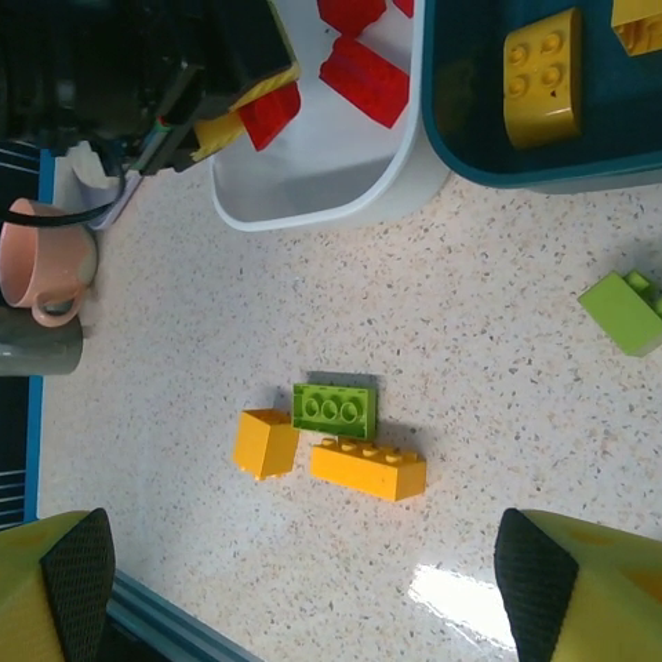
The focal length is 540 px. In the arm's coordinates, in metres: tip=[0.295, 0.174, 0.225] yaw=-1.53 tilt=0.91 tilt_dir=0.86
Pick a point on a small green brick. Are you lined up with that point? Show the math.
Small green brick: at (629, 309)
Where the gripper would land if it went straight down: (621, 445)
Gap right in the image ≈ 0.014 m
Gap up in the image ≈ 0.058 m
Image right, in the arm's axes = (cos(yaw), sin(yaw)) = (cos(-1.53), sin(-1.53)) = (0.041, -0.999)
Image up, in the arm's axes = (-sin(yaw), cos(yaw)) = (0.999, 0.041)
Move = gap right × image right + gap up × image up = 0.014 × (0.041, -0.999) + 0.058 × (0.999, 0.041) = (0.059, -0.012) m
New position = tip + move = (0.295, 0.174) + (0.059, -0.012) = (0.354, 0.162) m
Distance to move = √(0.059² + (-0.012)²) = 0.060 m
Lined up (within 0.02 m)? 0.060 ≥ 0.02, so no
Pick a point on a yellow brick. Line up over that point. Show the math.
Yellow brick: at (544, 51)
Where the gripper would land if it went straight down: (621, 445)
Gap right in the image ≈ -0.013 m
Gap up in the image ≈ 0.188 m
Image right, in the arm's axes = (cos(yaw), sin(yaw)) = (cos(-1.53), sin(-1.53)) = (0.041, -0.999)
Image up, in the arm's axes = (-sin(yaw), cos(yaw)) = (0.999, 0.041)
Move = gap right × image right + gap up × image up = -0.013 × (0.041, -0.999) + 0.188 × (0.999, 0.041) = (0.187, 0.021) m
New position = tip + move = (0.295, 0.174) + (0.187, 0.021) = (0.482, 0.195) m
Distance to move = √(0.187² + 0.021²) = 0.188 m
Lined up before moving (within 0.02 m)? 0.188 ≥ 0.02, so no
